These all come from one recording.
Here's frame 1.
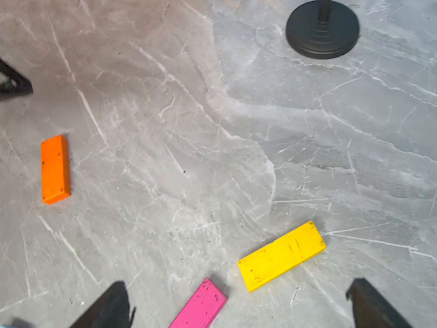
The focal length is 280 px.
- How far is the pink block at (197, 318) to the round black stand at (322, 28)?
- 39.9 centimetres
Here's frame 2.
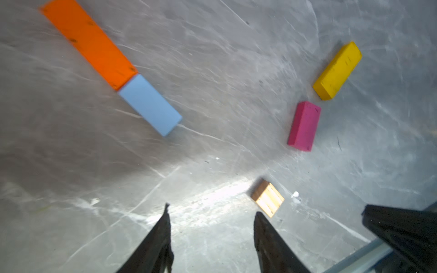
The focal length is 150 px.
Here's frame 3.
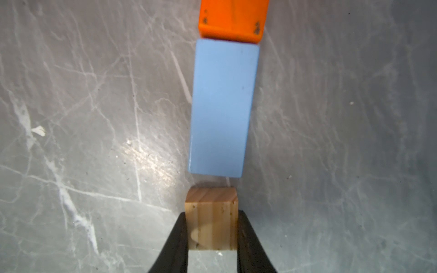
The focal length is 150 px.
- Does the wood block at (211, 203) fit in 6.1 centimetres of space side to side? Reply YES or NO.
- YES
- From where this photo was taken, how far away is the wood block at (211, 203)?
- 8.4 centimetres
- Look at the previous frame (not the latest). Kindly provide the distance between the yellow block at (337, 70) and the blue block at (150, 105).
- 26.2 centimetres
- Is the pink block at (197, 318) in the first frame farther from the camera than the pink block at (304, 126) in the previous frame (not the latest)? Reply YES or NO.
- YES
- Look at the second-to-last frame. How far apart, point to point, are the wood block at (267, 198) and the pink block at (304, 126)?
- 10.3 centimetres
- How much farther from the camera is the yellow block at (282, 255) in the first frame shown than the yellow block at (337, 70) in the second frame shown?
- 6.6 centimetres
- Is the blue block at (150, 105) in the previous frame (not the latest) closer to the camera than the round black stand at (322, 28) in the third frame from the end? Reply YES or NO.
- YES
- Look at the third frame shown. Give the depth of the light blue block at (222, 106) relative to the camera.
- 7.3 centimetres
